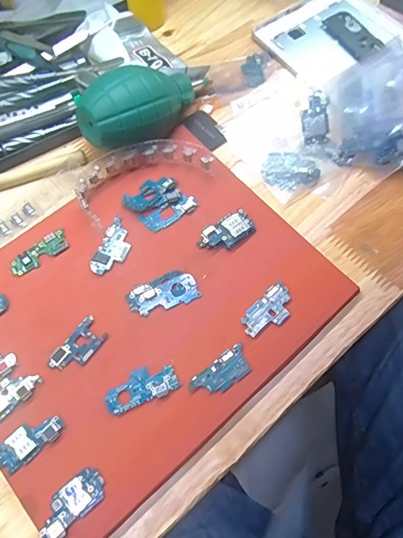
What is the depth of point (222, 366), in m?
0.258
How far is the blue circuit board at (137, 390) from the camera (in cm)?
25.6
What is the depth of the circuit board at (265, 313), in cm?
27.6
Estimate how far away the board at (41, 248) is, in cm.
29.1
